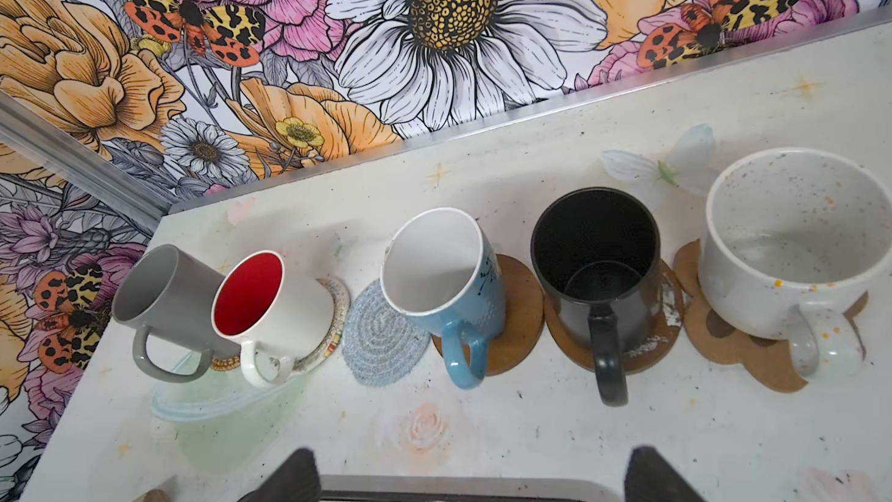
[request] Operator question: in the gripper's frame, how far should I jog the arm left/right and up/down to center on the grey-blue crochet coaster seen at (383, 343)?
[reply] left by 0.083 m, then down by 0.183 m
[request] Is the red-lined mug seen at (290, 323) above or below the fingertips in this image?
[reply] above
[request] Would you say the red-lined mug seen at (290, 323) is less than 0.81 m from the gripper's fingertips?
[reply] yes
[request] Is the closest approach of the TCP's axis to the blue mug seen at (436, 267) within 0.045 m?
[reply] no
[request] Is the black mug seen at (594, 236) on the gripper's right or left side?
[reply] right
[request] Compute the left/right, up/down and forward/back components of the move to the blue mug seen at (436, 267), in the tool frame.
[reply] left by 0.026 m, then down by 0.089 m, then forward by 0.234 m
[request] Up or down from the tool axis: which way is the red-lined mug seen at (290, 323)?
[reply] down
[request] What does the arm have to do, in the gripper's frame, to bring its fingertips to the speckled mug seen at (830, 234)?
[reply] right by 0.240 m, then down by 0.032 m, then forward by 0.177 m
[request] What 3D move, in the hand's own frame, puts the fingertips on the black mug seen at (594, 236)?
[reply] right by 0.100 m, then down by 0.057 m, then forward by 0.224 m
